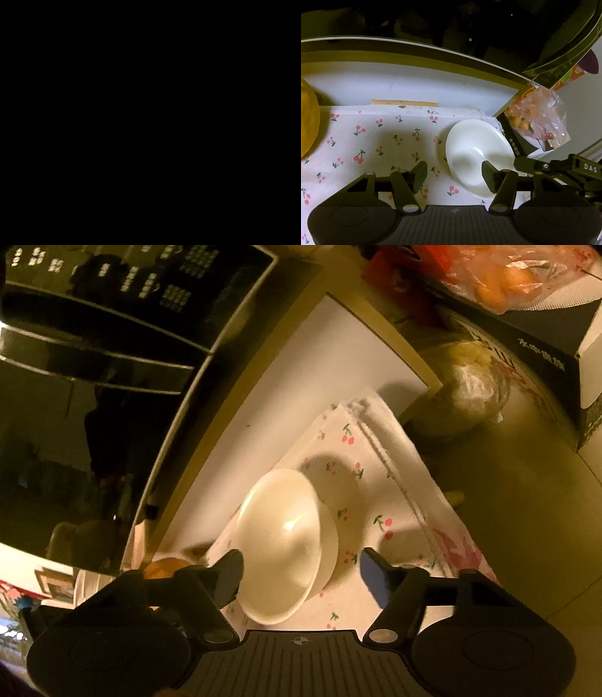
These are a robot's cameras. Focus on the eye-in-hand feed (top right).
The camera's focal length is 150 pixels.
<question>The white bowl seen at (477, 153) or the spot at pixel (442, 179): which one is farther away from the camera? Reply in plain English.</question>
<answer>Looks like the white bowl seen at (477, 153).</answer>
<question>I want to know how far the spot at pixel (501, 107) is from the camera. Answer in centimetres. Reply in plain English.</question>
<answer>It's about 36.2 cm away.</answer>
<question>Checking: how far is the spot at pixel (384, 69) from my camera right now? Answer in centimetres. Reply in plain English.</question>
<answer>Roughly 17.8 cm from the viewpoint.</answer>
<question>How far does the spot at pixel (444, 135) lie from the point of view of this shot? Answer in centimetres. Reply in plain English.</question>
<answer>Somewhere near 23.0 cm.</answer>
